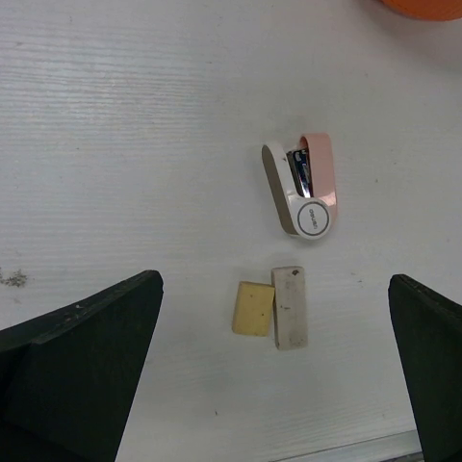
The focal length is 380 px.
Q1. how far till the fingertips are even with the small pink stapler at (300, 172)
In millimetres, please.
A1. ~96 millimetres.

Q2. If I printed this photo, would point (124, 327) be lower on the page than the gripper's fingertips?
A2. Yes.

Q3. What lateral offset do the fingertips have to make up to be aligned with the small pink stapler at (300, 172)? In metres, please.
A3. Right by 0.013 metres.

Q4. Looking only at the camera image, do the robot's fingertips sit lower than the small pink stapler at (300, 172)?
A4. Yes.

